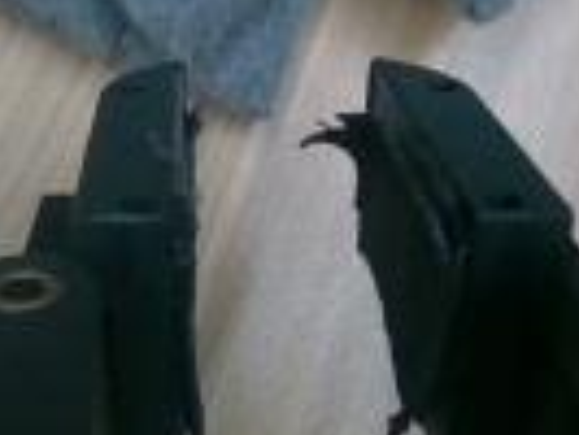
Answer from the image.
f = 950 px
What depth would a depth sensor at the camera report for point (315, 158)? From where the picture was taken, point (315, 158) is about 14.1 centimetres away.
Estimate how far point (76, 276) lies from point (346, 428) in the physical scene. Going straight from point (346, 428) to point (76, 276) covers 7.1 centimetres.
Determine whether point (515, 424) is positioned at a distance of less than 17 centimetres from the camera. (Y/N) Y
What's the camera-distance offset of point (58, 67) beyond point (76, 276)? The difference in camera distance, point (58, 67) minus point (76, 276), is 5.8 centimetres.
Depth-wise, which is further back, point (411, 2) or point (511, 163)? Depth comparison of point (411, 2) and point (511, 163): the farther is point (411, 2).
